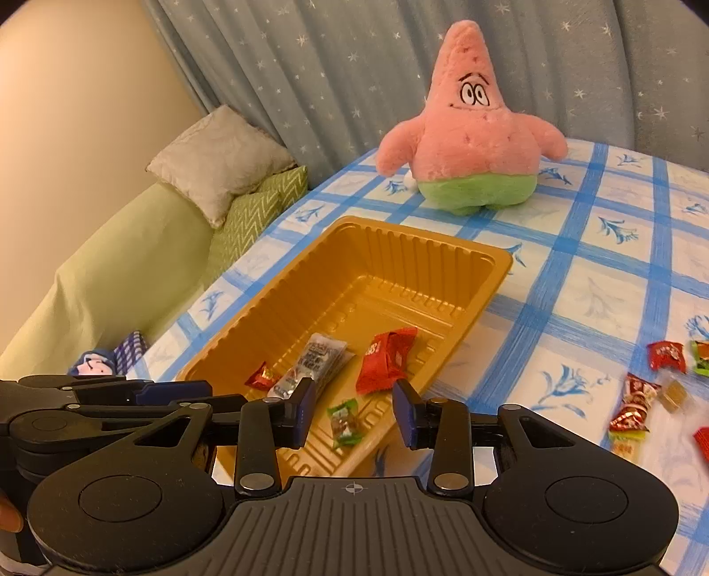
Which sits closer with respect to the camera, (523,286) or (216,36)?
(523,286)

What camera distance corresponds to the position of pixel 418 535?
0.044 m

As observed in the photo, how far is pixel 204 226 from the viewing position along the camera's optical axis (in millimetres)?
1147

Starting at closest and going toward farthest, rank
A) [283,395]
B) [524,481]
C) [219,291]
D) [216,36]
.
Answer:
[524,481]
[283,395]
[219,291]
[216,36]

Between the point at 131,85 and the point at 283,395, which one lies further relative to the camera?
the point at 131,85

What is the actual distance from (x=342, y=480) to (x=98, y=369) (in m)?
1.119

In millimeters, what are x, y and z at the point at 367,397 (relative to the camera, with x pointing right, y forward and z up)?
(12, 280, -78)

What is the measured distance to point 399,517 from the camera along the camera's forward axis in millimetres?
49

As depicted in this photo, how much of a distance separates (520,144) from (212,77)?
1.313m

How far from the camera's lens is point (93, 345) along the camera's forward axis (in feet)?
3.159

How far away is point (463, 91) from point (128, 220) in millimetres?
1206

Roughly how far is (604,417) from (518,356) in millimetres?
92

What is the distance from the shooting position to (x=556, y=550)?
0.034 meters

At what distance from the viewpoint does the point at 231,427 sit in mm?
85

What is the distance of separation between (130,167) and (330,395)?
56.24 inches

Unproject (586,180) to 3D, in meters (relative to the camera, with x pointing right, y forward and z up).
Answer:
(0.333, 0.363, 0.180)

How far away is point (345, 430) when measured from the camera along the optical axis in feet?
0.822

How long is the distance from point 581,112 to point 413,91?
1.284ft

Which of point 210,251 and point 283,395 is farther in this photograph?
point 210,251

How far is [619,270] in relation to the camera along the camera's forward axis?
0.253 metres

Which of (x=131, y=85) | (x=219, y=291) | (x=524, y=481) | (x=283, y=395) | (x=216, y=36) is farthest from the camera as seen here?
(x=131, y=85)

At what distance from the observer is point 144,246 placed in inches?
40.95

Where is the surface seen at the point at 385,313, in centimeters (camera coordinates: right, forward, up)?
(3.2, 34.2, -0.6)
